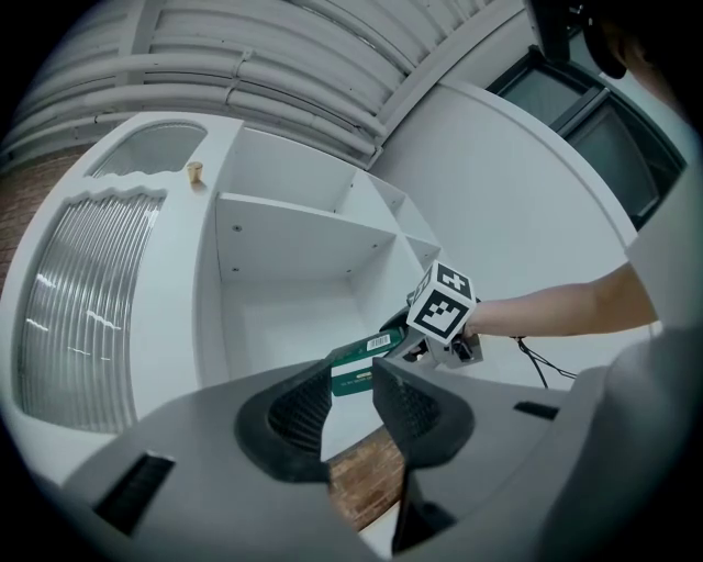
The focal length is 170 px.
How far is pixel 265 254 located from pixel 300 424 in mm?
318

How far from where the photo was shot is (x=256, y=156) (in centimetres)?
37.3

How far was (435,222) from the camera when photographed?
3.116ft

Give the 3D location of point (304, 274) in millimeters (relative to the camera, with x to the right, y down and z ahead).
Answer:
(-134, -16, 448)

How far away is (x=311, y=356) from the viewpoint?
1.283 feet

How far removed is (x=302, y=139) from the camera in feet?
2.857

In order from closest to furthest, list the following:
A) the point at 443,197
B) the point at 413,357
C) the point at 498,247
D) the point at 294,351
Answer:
1. the point at 413,357
2. the point at 294,351
3. the point at 498,247
4. the point at 443,197

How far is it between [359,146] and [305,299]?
1175mm

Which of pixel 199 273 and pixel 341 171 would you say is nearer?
pixel 199 273

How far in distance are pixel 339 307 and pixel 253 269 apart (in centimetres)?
27.2

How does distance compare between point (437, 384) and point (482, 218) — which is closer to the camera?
point (437, 384)

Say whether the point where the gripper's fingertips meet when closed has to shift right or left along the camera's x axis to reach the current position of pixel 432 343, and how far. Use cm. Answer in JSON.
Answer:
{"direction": "right", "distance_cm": 10.5}

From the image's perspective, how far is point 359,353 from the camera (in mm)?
272

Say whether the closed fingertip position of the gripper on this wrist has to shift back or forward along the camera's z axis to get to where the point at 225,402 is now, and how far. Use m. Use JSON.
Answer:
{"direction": "back", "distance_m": 0.064}

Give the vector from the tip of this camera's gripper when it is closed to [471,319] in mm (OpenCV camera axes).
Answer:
(181, 9, 117)

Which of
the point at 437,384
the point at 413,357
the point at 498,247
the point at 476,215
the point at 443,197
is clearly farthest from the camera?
the point at 443,197

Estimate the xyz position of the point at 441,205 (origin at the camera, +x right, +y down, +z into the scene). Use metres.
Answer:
(0.548, -0.470, 0.911)

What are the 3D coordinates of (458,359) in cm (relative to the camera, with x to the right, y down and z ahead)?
(16.7, 12.5, 22.2)

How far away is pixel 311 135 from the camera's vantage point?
884 millimetres

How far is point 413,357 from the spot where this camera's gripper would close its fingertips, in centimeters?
16.3

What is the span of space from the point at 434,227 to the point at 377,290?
74.5 cm

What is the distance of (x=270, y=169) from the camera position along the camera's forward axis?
0.427 meters

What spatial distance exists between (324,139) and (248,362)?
4.356ft

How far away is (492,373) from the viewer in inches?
20.38

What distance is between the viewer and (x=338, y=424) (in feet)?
1.224

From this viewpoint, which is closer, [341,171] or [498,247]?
[341,171]

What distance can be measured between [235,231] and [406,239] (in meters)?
0.397
